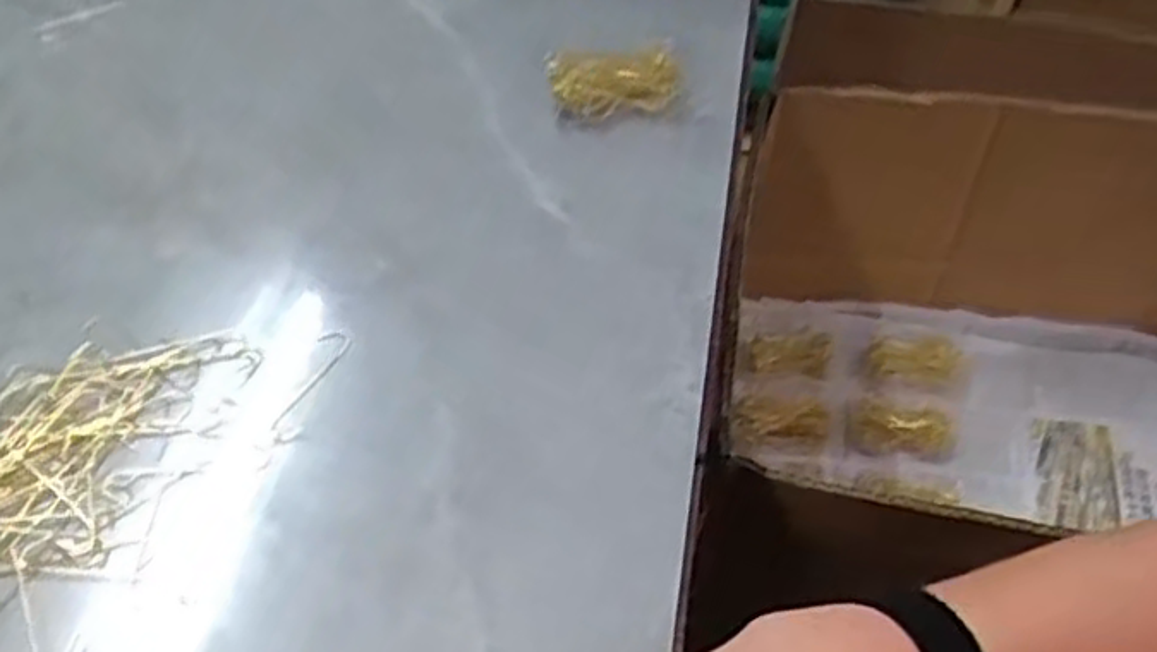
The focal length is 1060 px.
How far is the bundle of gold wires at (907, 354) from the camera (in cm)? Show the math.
Edge pixels: (864, 355), (962, 358)
Real size ≈ 7.9 cm
Size in pixels = √((962 − 864)² + (358 − 355)²) = 98 px
Depth = focal length × real size ÷ size in pixels = 1060 × 7.9 ÷ 98 = 85.4 cm
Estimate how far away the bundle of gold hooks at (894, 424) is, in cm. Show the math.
Edge pixels: (849, 423), (955, 439)
Real size ≈ 8.2 cm
Size in pixels = √((955 − 849)² + (439 − 423)²) = 107 px
Depth = focal length × real size ÷ size in pixels = 1060 × 8.2 ÷ 107 = 81.2 cm
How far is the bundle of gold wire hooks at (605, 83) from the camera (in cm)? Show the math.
Edge pixels: (550, 89), (681, 79)
Real size ≈ 7.3 cm
Size in pixels = √((681 − 550)² + (89 − 79)²) = 131 px
Depth = focal length × real size ÷ size in pixels = 1060 × 7.3 ÷ 131 = 59.1 cm
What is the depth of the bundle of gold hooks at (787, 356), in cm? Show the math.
Edge pixels: (743, 348), (832, 354)
Real size ≈ 7.1 cm
Size in pixels = √((832 − 743)² + (354 − 348)²) = 89 px
Depth = focal length × real size ÷ size in pixels = 1060 × 7.1 ÷ 89 = 84.6 cm
